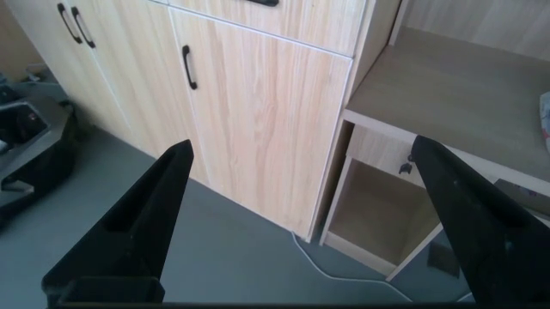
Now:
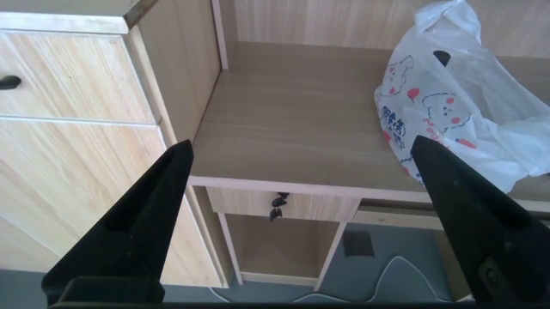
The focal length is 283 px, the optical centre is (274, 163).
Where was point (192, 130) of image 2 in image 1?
[361, 79]
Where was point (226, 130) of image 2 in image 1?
[385, 89]
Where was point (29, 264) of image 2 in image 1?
hidden
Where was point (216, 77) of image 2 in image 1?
[382, 48]
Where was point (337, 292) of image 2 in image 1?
[408, 292]
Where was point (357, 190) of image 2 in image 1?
[499, 167]
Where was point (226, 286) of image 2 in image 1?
[308, 240]
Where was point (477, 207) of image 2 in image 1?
on the gripper
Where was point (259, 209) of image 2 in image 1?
[390, 162]
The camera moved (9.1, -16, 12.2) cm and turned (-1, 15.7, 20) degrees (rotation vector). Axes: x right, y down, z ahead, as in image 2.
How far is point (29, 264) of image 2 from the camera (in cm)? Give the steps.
Match in image 1: hidden, so can't triangulate
Depth by eye ≈ 100.2 cm
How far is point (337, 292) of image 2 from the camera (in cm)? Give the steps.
Match in image 1: (408, 292)
Lens distortion: small
Without the rotation = (408, 292) rotated by (1, -15.7, -20) degrees = (353, 238)
Disparity in y = 238 - 292 = -54 px
Pixels from centre = 238 - 163 = 75 px
Depth = (focal length · move down - pixels from centre · move ahead) / disparity = (283 · (-16) - 75 · 12.2) / (-54) = (-4528 - 915) / (-54) = -5443 / (-54) = 100.8 cm
